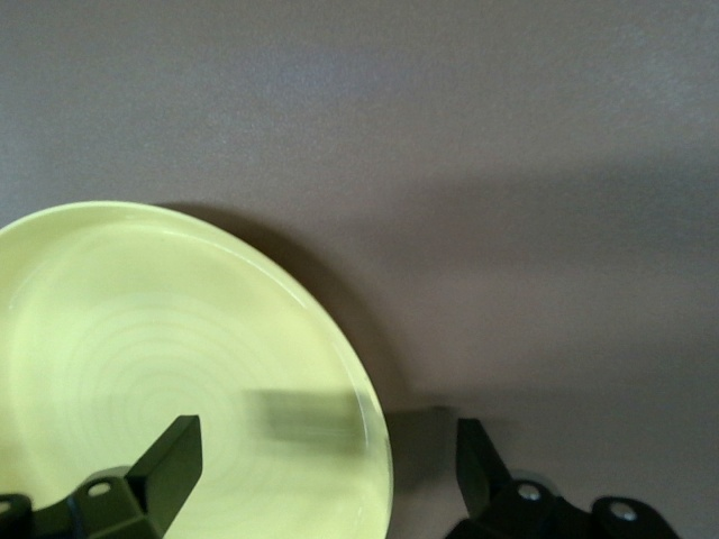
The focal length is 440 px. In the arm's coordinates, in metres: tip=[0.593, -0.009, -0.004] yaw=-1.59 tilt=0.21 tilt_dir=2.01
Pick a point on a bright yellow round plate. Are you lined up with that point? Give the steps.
Bright yellow round plate: pixel (143, 319)
Spot straight below the gripper: (333, 429)
Gap right in the picture ≈ -0.071 m
Gap up in the picture ≈ 0.043 m
Picture right, in the arm's axes = (cos(yaw), sin(yaw)) = (cos(-1.59), sin(-1.59)) = (-0.019, -1.000)
Picture up, in the arm's axes = (-sin(yaw), cos(yaw)) = (1.000, -0.019)
Move = gap right × picture right + gap up × picture up = -0.071 × (-0.019, -1.000) + 0.043 × (1.000, -0.019) = (0.044, 0.070) m
Target = tip + move = (0.593, -0.009) + (0.044, 0.070) = (0.637, 0.061) m
Distance to move = √(0.044² + 0.070²) = 0.083 m
Lined up (within 0.02 m)? 0.083 ≥ 0.02, so no
